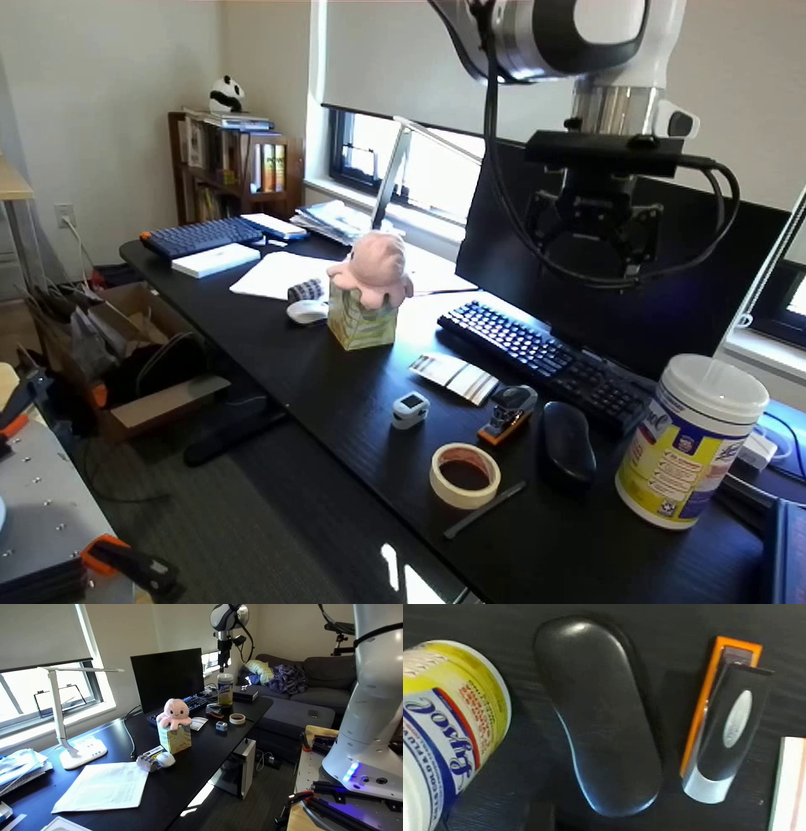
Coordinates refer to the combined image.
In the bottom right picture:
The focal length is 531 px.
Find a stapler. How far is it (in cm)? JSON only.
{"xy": [728, 718], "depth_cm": 35.7}
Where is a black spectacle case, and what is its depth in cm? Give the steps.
Position in the image: (599, 715)
Edge pixels: (575, 617), (625, 816)
Size in pixels = sqrt((625 - 575)^2 + (816 - 617)^2) = 205 px
Real size: about 16.0 cm
Distance from the camera = focal length * real size / size in pixels = 531 * 16.0 / 205 = 41.4 cm
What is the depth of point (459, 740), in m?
0.325
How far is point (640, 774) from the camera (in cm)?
41.8
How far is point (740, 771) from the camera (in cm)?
45.3
